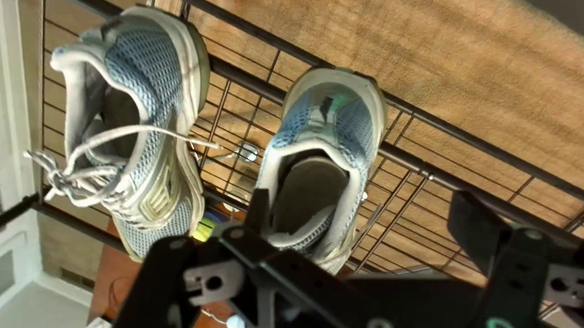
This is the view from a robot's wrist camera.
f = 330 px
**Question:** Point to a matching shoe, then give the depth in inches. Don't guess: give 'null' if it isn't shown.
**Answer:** column 155, row 114, 9.6 in

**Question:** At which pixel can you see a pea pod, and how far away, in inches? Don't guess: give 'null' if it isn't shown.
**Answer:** null

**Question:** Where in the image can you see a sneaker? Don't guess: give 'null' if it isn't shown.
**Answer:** column 365, row 119

